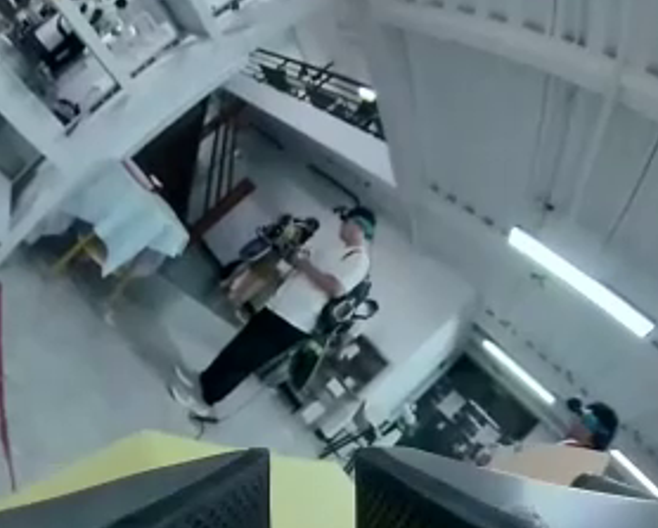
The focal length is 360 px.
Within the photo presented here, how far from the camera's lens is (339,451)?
12.653ft

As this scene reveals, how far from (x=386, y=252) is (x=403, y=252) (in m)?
0.24

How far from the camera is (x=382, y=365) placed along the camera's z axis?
14.809ft

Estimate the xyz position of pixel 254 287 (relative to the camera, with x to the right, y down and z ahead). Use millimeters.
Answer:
(-1047, 333, 4954)

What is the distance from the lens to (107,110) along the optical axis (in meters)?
1.63

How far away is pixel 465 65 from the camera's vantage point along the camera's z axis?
7.809 feet

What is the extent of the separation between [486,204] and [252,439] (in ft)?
9.87

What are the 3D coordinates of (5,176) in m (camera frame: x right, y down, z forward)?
(-1.723, -0.491, 1.486)

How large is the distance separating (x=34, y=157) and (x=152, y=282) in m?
1.29

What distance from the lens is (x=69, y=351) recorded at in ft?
4.53

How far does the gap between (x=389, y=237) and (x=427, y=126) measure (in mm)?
2196

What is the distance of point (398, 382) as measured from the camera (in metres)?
4.85

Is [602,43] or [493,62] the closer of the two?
[602,43]

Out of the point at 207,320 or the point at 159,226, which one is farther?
the point at 207,320

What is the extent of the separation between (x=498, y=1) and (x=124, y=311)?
303.4cm

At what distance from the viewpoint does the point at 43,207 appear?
1.29 metres

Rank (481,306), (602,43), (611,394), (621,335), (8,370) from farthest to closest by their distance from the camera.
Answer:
1. (481,306)
2. (611,394)
3. (621,335)
4. (602,43)
5. (8,370)

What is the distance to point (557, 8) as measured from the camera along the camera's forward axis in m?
1.52

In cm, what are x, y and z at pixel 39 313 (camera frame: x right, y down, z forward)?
(-132.3, 22.0, 134.3)

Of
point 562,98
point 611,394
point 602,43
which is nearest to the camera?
point 602,43

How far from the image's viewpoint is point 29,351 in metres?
1.13

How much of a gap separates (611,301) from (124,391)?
3.06m
